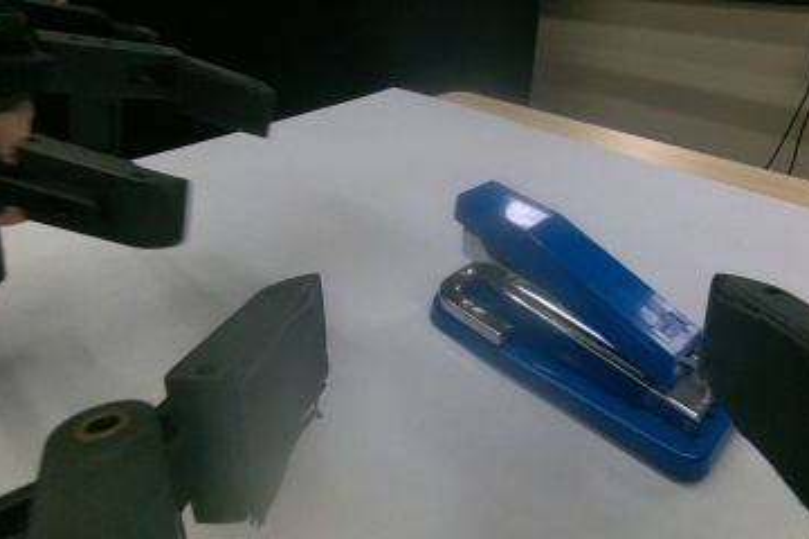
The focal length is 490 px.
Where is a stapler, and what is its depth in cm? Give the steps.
Location: (547, 308)
Endpoints: (542, 397), (624, 268)
Size in pixels = √((624 - 542)² + (397 - 268)²) = 153 px
Actual size ≈ 5.9 cm
Depth = focal length · actual size / size in pixels = 490 · 5.9 / 153 = 18.9 cm
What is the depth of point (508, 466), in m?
0.170
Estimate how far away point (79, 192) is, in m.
0.126
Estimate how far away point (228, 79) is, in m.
0.208
